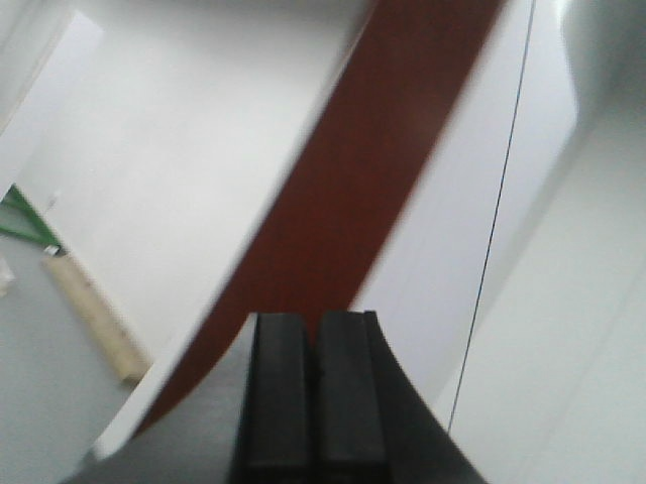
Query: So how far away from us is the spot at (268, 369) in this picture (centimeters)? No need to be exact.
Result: 9 cm.
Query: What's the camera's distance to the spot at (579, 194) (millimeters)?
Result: 2126 mm.
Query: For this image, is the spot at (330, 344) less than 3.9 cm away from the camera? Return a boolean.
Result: False
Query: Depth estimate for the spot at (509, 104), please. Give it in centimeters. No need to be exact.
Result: 144 cm.
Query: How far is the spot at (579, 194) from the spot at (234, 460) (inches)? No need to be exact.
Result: 93 in.
